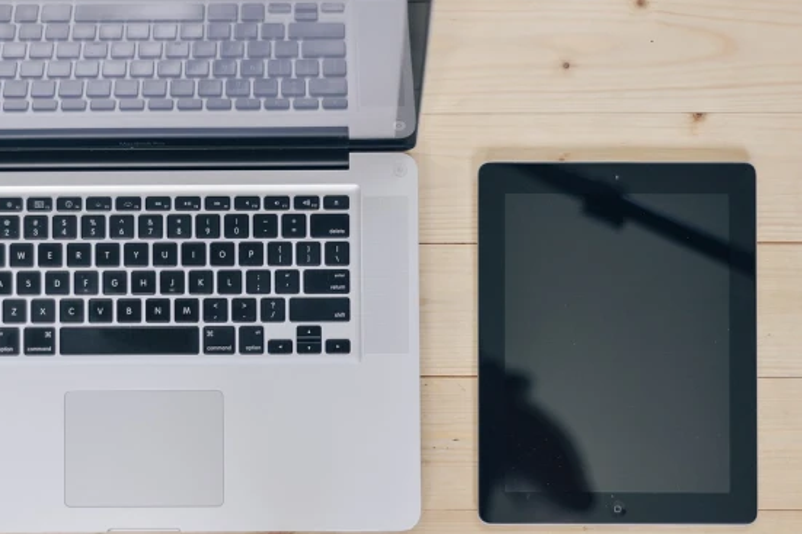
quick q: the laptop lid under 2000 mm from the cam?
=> Yep
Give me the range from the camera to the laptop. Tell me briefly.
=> Maybe 711 mm.
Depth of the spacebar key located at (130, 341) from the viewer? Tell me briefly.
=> Looks like 709 mm.
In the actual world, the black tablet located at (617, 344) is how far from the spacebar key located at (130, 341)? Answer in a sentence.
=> They're about 322 mm apart.
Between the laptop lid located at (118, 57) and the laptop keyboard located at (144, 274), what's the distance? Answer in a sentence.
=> It comes to 147 mm.
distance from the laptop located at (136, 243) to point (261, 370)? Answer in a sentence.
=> The distance is about 117 mm.
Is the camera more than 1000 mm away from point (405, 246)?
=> Nope
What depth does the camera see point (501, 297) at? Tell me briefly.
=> Around 726 mm.
